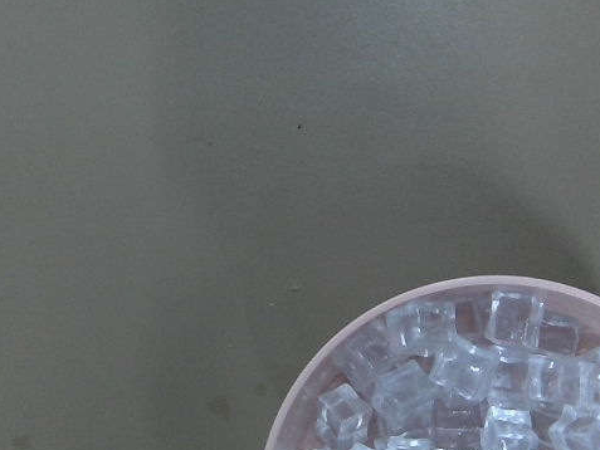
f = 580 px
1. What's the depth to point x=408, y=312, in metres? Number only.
0.246
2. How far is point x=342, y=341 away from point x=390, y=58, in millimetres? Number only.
177
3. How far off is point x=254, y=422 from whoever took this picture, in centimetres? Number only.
34.4
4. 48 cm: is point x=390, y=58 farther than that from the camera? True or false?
false
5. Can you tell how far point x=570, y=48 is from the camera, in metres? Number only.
0.322
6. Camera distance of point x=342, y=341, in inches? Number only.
9.5
